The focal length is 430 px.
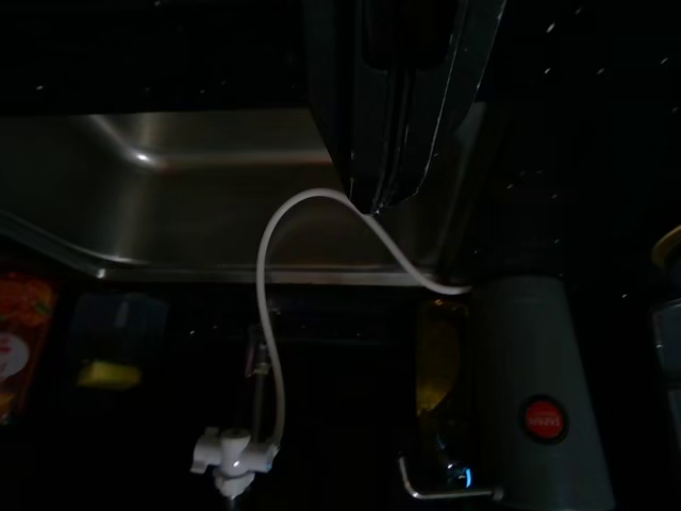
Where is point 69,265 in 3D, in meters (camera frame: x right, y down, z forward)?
(-0.304, 0.017, 0.487)

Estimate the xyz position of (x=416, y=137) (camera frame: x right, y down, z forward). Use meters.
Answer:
(0.014, -0.020, 0.079)

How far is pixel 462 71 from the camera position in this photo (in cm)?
6.8

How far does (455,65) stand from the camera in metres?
0.067

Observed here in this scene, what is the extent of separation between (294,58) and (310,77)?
0.036m

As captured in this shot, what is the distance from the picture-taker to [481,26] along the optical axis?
0.198ft

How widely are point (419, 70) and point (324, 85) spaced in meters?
0.016

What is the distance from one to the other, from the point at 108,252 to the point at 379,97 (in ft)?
1.834

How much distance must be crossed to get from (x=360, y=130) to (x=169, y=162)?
0.540 m

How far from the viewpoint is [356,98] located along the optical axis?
7.2 cm

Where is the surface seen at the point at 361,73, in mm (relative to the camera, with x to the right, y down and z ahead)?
(3, -28, 68)

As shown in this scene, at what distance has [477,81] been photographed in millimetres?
71

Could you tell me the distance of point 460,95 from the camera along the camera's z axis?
72 millimetres

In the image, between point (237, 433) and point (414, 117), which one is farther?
point (237, 433)

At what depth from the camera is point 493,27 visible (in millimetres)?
61

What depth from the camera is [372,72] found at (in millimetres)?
68

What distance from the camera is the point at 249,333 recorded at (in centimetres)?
55.1

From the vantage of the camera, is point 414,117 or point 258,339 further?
point 258,339

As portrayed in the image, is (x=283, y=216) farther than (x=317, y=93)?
Yes
